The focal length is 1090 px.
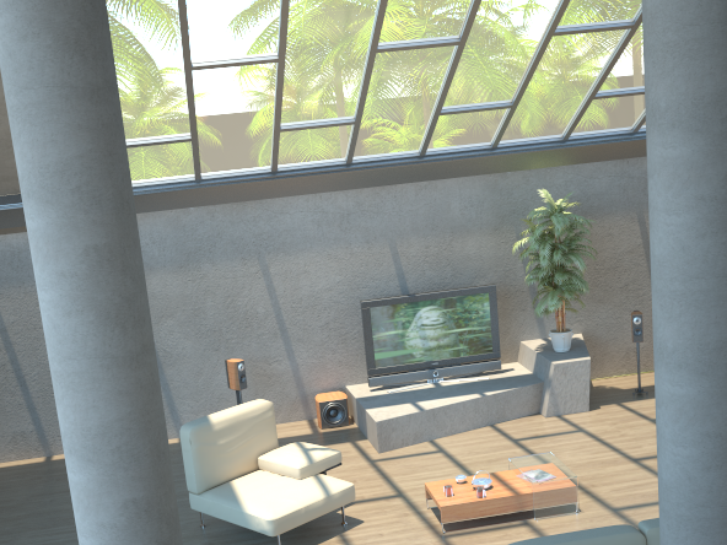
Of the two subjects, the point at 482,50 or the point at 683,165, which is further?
the point at 482,50

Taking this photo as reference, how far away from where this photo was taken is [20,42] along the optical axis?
3.59m

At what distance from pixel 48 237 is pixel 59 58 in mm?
593

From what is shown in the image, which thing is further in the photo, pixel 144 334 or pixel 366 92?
pixel 366 92

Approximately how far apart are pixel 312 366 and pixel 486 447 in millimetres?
2486

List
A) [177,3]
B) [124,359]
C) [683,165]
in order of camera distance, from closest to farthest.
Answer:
[124,359] < [683,165] < [177,3]

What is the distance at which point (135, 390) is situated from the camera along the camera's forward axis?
151 inches

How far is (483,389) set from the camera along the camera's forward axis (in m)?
12.1

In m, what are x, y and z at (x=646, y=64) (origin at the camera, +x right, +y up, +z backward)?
(1.06, 0.78, -4.16)

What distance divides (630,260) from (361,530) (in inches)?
218

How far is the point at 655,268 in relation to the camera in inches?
168

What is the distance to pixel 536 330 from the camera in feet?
42.9

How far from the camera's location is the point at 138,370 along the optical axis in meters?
3.84

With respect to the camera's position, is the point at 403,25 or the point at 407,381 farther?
the point at 407,381

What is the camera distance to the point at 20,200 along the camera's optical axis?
10645 mm

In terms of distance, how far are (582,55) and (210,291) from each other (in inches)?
194

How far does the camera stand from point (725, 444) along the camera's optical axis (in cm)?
422

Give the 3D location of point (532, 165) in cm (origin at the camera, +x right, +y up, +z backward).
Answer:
(181, 114, -1179)

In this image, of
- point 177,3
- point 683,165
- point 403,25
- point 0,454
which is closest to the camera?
point 683,165

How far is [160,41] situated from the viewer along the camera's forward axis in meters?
8.51

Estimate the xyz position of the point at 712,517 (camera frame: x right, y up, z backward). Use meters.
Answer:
(1.38, -0.97, -4.28)

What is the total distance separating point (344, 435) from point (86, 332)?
8505 mm

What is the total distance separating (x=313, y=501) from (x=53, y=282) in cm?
574
